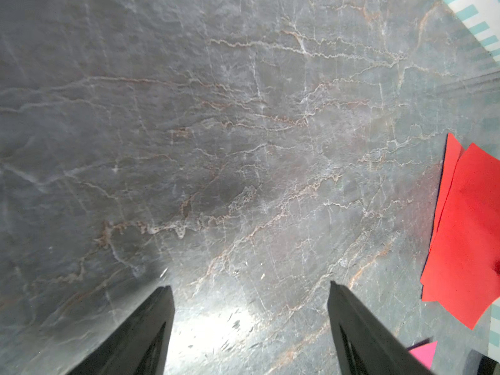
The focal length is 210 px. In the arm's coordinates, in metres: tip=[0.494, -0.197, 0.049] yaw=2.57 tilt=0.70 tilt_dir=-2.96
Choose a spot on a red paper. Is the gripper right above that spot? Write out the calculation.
Red paper: at (489, 235)
Going straight down, the gripper lands at: (219, 274)
Offset right in the picture ≈ 0.351 m
Offset up in the picture ≈ -0.017 m, ignoring height (the point only appears above the landing spot because of the viewpoint)
Picture right, in the arm's axes = (cos(yaw), sin(yaw)) = (cos(2.57), sin(2.57)) = (-0.841, 0.541)
Picture up, in the arm's axes = (-sin(yaw), cos(yaw)) = (-0.541, -0.841)
Move = offset right × picture right + offset up × picture up = 0.351 × (-0.841, 0.541) + (-0.017) × (-0.541, -0.841) = (-0.286, 0.204) m
New position = tip + move = (0.494, -0.197) + (-0.286, 0.204) = (0.208, 0.007) m
Distance to move = √((-0.286)² + 0.204²) = 0.351 m
Lined up (within 0.02 m)? 0.351 ≥ 0.02, so no
